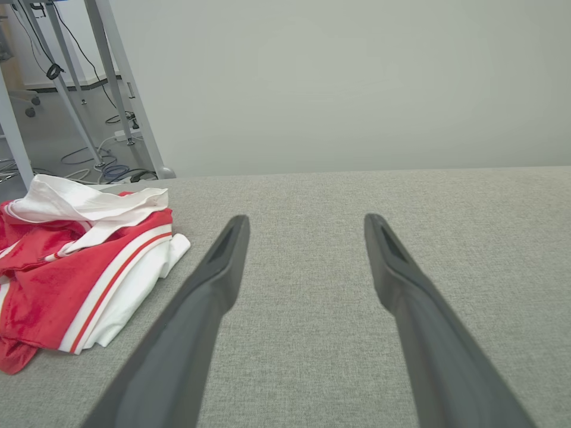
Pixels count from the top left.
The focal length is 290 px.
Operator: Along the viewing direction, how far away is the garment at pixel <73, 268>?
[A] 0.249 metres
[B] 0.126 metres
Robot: A
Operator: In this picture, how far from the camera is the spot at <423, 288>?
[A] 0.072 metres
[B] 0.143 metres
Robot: A
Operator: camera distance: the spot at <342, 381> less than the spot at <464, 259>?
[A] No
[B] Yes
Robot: B
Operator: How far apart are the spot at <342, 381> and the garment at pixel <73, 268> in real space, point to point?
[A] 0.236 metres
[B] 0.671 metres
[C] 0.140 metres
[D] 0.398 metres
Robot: A
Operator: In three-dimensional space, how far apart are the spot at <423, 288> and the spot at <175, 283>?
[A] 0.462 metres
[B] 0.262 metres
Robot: B
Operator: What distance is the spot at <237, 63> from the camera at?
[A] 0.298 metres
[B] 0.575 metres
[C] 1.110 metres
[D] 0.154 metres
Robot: B
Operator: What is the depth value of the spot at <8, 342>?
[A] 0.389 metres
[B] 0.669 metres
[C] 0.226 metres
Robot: C
